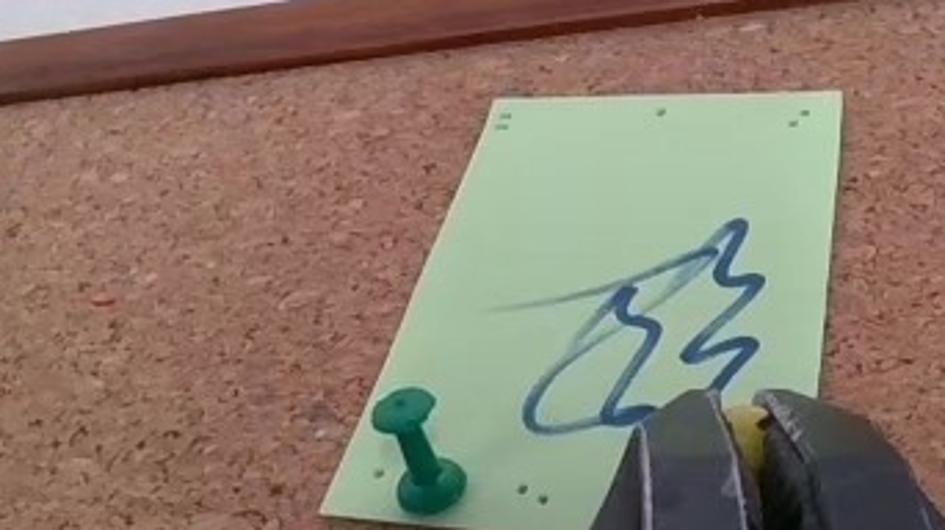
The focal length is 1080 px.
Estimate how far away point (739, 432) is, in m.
0.10
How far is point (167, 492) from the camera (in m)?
0.13
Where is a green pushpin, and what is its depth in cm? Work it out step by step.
Position in the image: (426, 462)
Edges: (398, 391), (440, 511)
Size in the image = √((440 - 398)² + (511 - 391)²) = 127 px
True size ≈ 1.5 cm
Depth = focal length · true size / size in the image = 1080 · 1.5 / 127 = 12.8 cm
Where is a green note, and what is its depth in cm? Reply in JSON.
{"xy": [628, 293], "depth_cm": 14.2}
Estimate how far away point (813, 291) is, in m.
0.14
